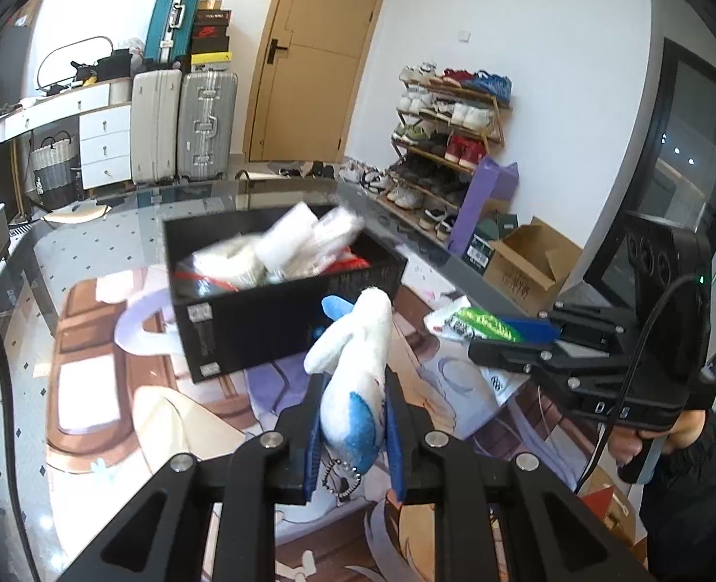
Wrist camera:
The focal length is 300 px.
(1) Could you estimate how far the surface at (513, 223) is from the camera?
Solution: 52.9 in
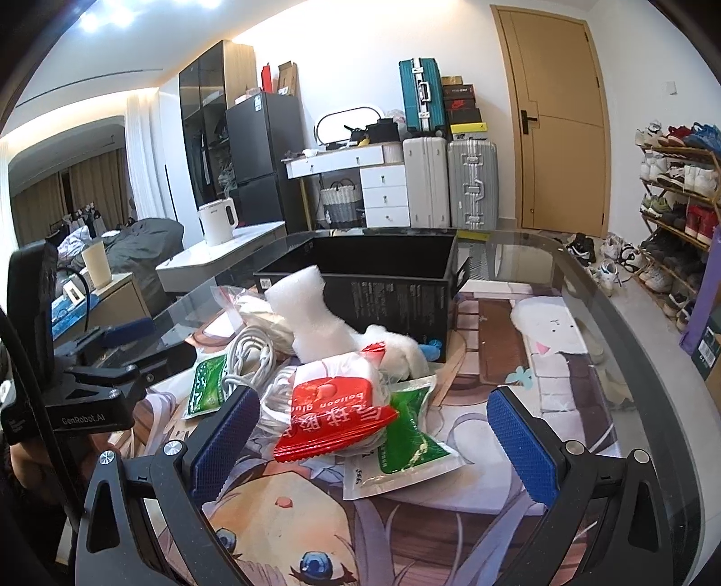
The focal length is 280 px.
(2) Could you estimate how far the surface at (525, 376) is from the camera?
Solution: 7.4 in
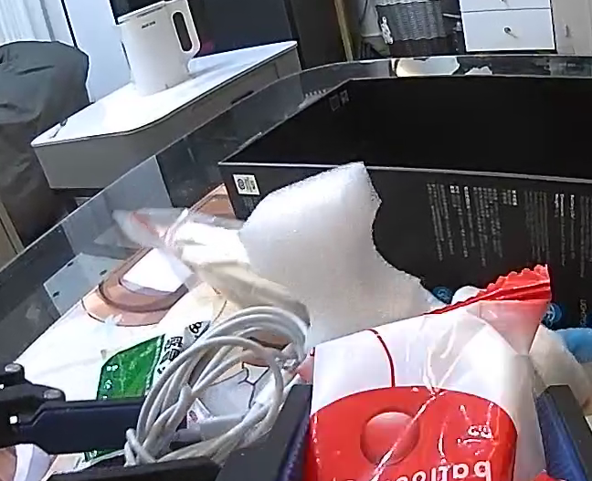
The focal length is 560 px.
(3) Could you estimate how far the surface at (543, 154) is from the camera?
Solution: 10.5 in
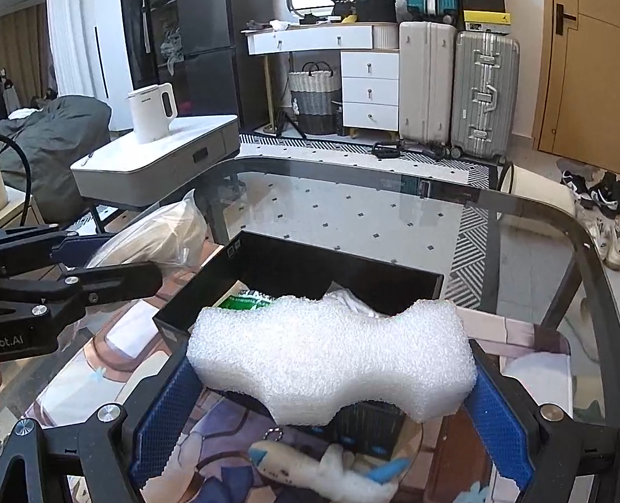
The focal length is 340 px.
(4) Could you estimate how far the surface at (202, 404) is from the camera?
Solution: 9.3 in
